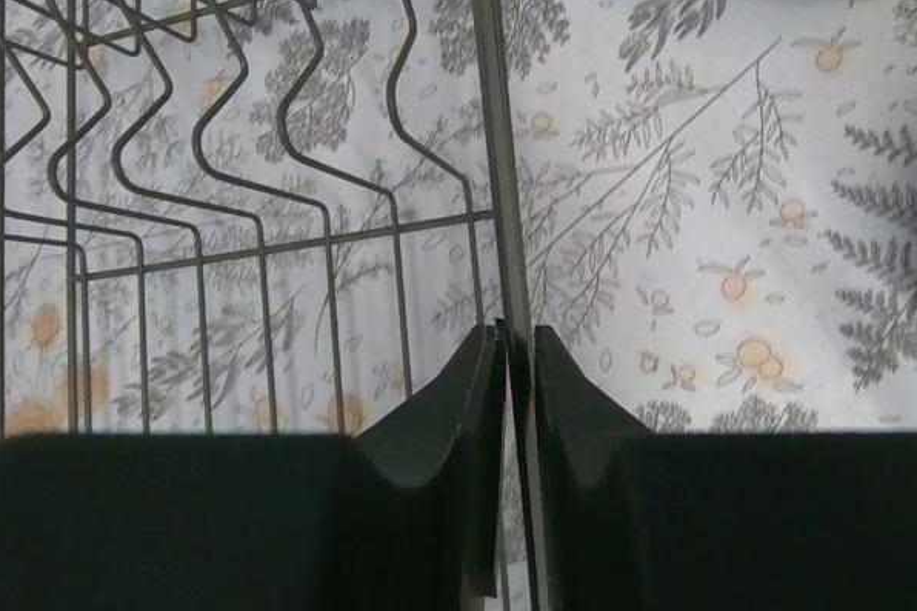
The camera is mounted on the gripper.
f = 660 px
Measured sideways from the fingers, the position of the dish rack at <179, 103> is 0.164 m left.
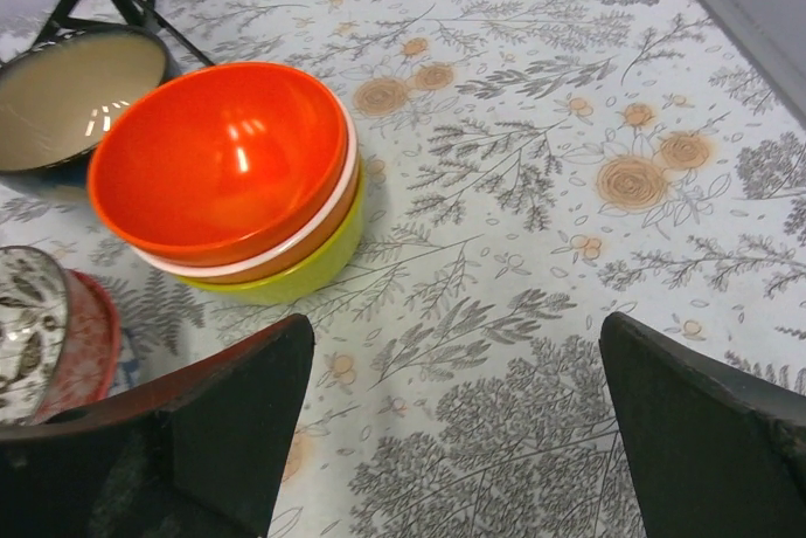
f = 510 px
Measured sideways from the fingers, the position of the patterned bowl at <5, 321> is 0.221 m left.
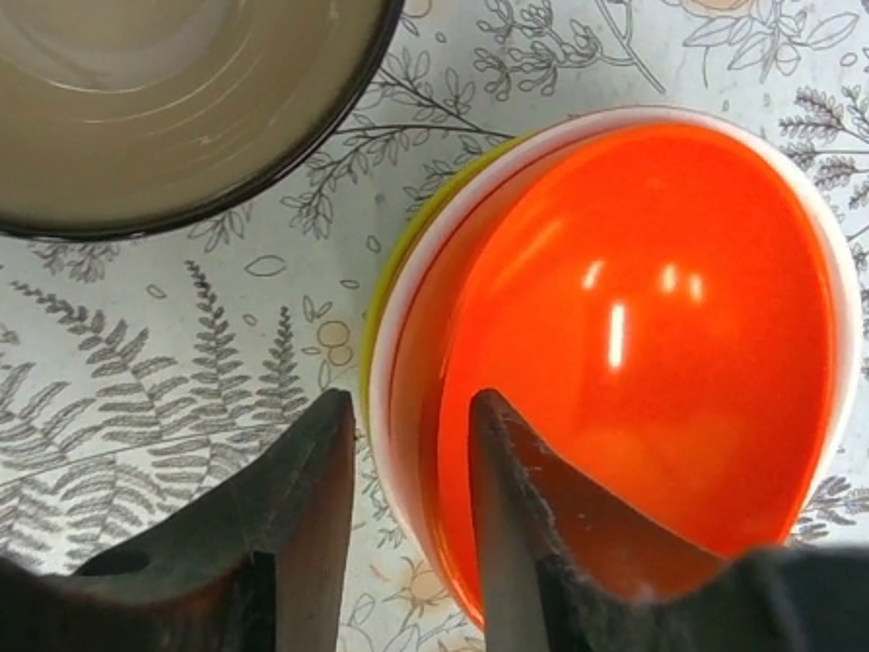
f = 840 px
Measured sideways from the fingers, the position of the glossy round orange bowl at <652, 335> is 0.056 m right.
